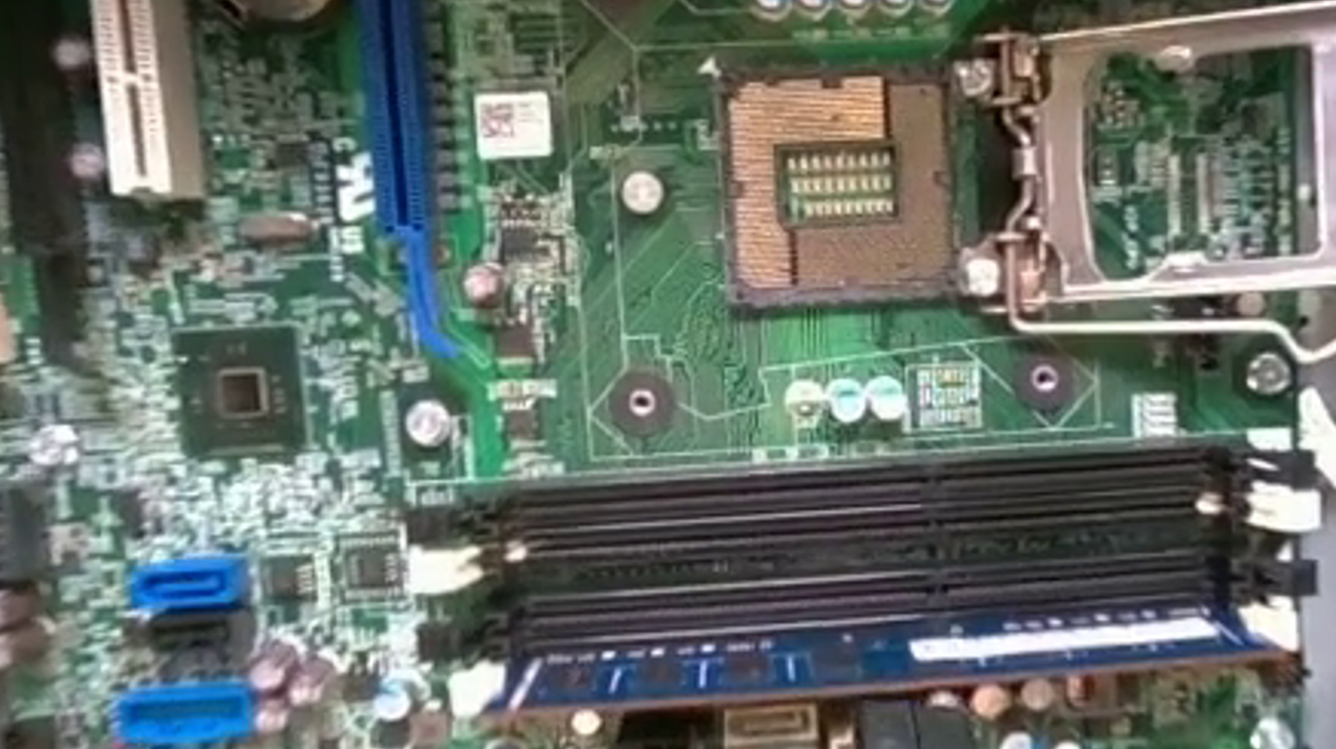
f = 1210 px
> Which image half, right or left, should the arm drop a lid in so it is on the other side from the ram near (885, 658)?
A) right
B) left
B
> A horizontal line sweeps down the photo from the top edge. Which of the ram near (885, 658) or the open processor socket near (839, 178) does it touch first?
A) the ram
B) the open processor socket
B
